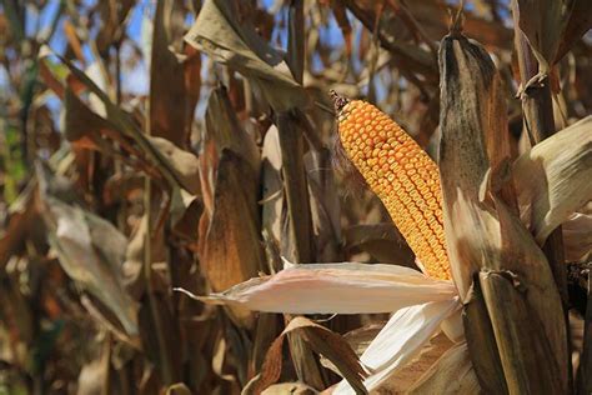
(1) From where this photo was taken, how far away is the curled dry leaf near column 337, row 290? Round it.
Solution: Somewhere near 97 cm.
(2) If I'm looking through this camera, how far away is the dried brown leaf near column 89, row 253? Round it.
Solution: Approximately 172 cm.
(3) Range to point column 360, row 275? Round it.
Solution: Roughly 98 cm.
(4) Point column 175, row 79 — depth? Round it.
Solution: The camera is 161 cm from point column 175, row 79.
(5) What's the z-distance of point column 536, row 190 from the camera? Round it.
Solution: About 95 cm from the camera.
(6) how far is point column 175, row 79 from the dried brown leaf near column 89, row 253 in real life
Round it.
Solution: Best guess: 26 cm.
